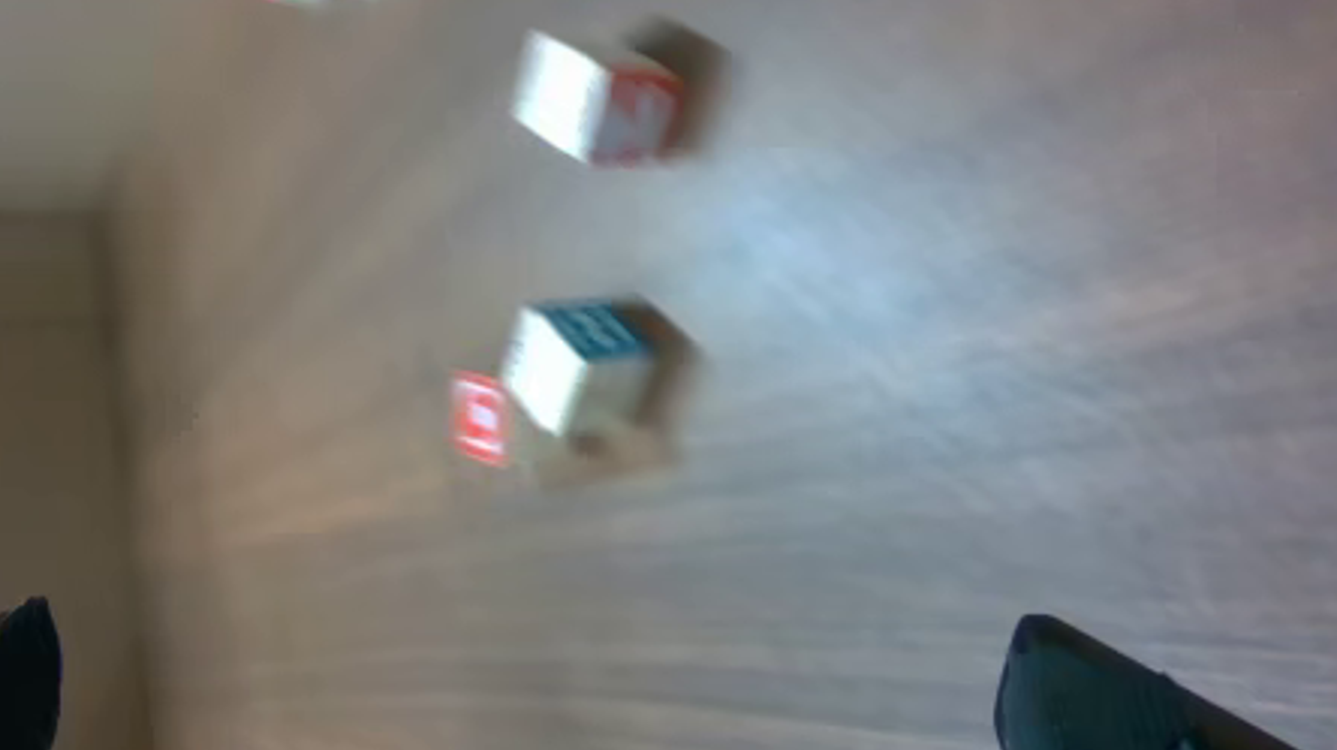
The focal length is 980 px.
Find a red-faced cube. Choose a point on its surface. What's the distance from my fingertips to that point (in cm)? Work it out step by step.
Where the fingertips would meet: at (527, 661), depth ~ 9.5 cm
Red-faced cube: at (594, 103), depth ~ 28.4 cm
Ahead = object depth - fingertip depth = 28.4 - 9.5 = 18.9 cm
Right of the fingertips ~ 1.9 cm
Down from the fingertips ~ -9.2 cm
Straight-line distance = sqrt(ahead**2 + right**2 + down**2) = sqrt(18.9**2 + 1.9**2 + (-9.2)**2) = 21.1 cm
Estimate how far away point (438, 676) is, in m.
0.44
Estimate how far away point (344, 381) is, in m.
0.51
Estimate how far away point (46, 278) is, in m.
1.00
